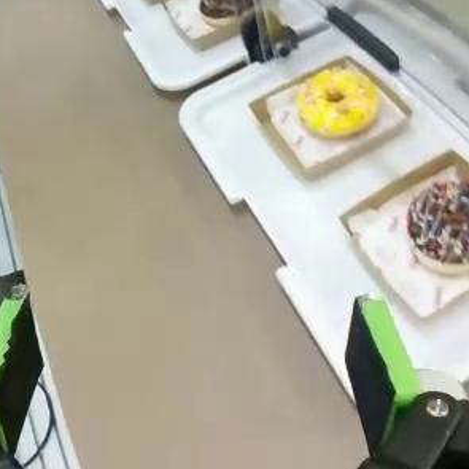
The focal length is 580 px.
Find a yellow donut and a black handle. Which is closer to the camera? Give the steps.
Yellow donut: at (341, 99), depth ≈ 64.5 cm
Black handle: at (358, 34), depth ≈ 43.6 cm
Comparison: 43.6 < 64.5
Closer: black handle
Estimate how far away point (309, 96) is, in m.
0.645
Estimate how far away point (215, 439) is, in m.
0.451
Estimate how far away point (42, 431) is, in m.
0.651
